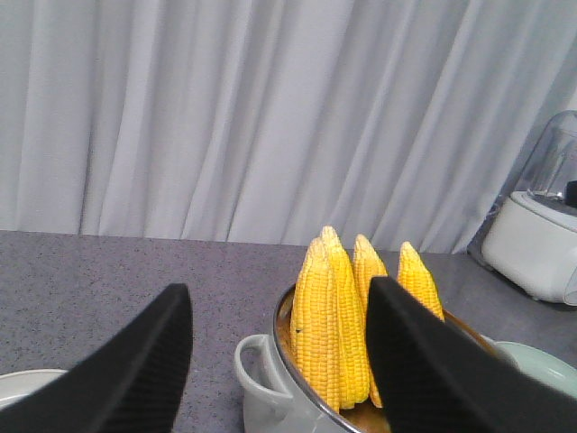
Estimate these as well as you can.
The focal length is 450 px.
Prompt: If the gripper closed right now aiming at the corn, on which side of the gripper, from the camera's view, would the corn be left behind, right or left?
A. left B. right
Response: B.

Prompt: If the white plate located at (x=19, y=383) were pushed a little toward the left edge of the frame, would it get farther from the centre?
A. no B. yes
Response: B.

